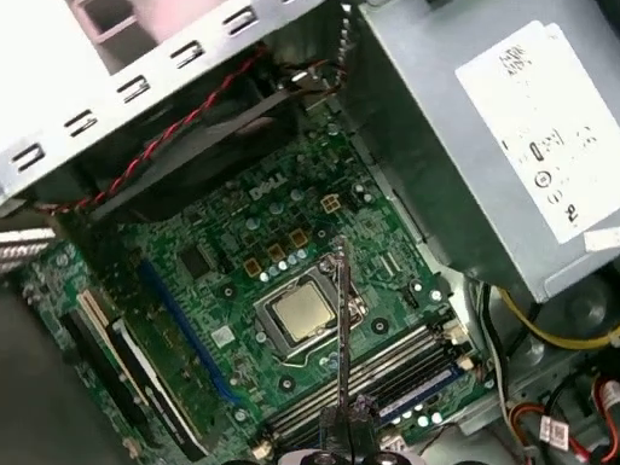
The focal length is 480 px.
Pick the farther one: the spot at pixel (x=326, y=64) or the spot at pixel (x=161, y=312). the spot at pixel (x=161, y=312)
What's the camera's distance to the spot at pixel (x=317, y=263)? 12.7in
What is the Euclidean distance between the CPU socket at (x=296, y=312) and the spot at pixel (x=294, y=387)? 2.1in
